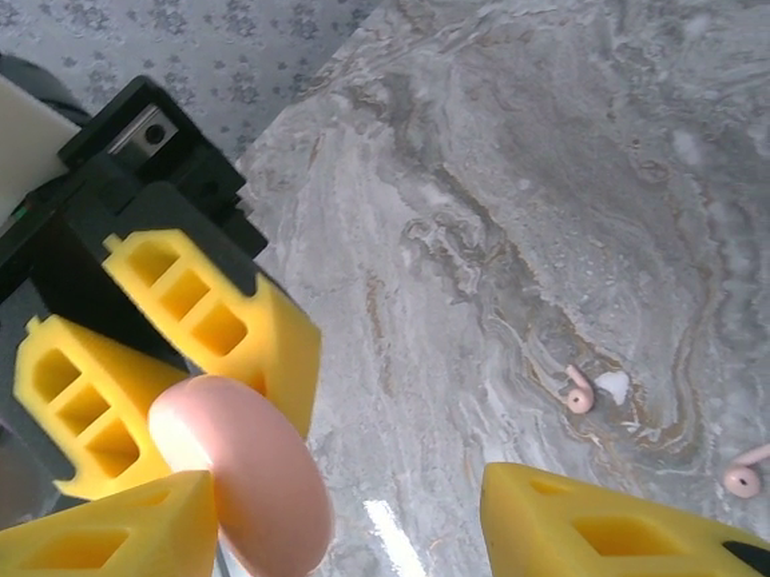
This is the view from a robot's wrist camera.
> To grab the small whitish-pink earbud at [741, 480], do I steer left or right?
right
> How deep is the small whitish-pink earbud at [741, 480] relative to the fingertips, in the gripper's pointing direction? A rough figure will do.
about 14 centimeters
